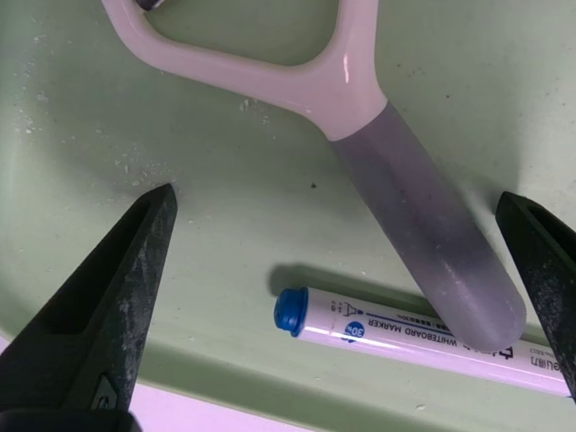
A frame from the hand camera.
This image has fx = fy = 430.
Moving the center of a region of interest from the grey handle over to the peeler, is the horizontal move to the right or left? left
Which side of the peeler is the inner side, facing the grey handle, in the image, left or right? right
